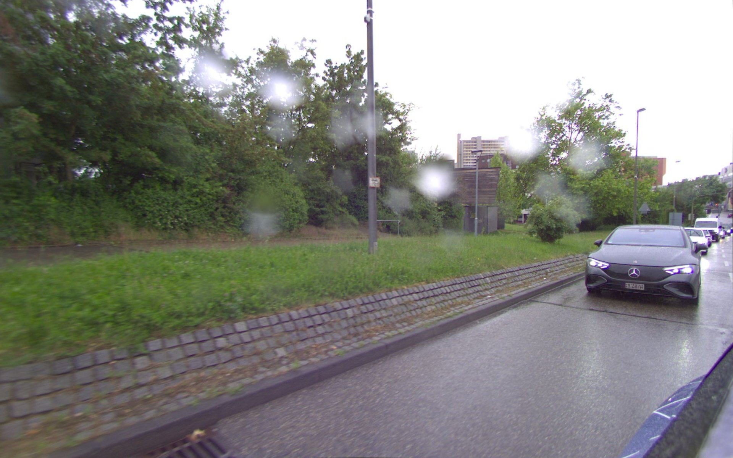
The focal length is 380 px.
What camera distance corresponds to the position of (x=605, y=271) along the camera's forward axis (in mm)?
7701

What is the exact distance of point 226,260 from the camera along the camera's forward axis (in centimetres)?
547

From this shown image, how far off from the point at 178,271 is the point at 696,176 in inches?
3358

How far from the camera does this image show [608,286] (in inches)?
301

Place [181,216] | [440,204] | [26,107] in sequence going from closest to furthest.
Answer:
[26,107] → [181,216] → [440,204]

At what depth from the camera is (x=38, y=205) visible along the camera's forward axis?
8388 mm

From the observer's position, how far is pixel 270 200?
13580 millimetres

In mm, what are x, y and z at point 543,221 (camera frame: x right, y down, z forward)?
(7158, -126, 14883)

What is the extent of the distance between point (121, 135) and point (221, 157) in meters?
2.96

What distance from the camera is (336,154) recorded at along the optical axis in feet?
82.3

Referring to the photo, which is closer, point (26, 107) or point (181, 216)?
point (26, 107)

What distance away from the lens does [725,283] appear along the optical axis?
31.3 ft

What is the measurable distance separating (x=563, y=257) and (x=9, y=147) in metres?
14.1

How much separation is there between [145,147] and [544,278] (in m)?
10.8

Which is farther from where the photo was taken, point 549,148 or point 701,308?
point 549,148

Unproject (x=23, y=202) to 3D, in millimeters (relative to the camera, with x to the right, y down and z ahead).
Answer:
(-7218, -463, 8080)

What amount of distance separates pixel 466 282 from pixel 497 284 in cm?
102

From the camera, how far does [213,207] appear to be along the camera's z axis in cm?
1168

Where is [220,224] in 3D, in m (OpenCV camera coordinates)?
(-4.47, 0.02, 12.00)

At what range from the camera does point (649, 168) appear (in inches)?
1332

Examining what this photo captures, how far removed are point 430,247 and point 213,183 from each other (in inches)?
276

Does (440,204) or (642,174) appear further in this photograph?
(642,174)

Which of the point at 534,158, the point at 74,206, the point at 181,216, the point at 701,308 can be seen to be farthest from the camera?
the point at 534,158
